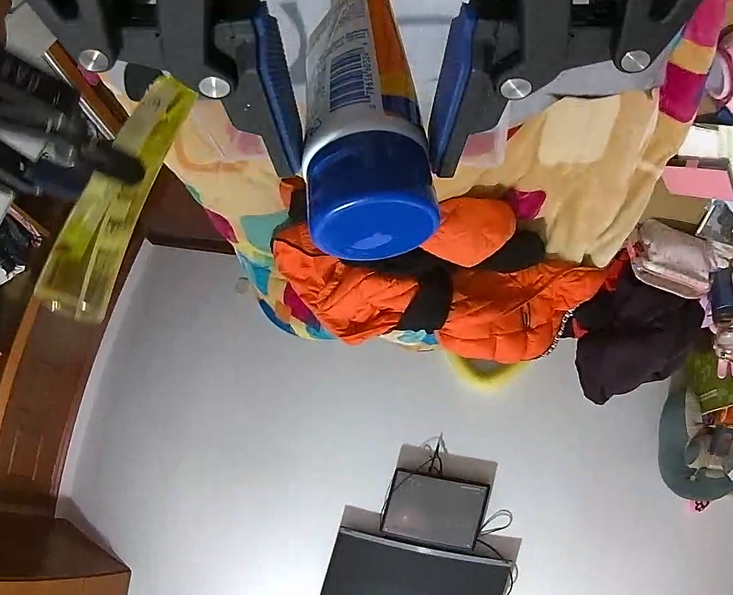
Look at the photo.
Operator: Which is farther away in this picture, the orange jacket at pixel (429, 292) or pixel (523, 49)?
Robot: The orange jacket at pixel (429, 292)
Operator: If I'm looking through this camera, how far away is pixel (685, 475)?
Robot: 47.9 in
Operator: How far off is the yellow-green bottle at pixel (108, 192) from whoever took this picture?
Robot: 7.2 in
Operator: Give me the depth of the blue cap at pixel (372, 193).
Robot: 3.8 in
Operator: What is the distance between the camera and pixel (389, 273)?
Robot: 28.1 in
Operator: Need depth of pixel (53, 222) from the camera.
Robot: 50.0 in
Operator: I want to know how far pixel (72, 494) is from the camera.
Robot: 72.9 in
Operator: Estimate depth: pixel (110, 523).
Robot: 69.0 in
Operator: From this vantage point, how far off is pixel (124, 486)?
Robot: 72.1 in
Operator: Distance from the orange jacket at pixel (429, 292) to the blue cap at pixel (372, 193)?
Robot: 26.9 in
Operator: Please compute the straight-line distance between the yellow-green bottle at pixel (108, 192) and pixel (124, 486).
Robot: 91.9 in
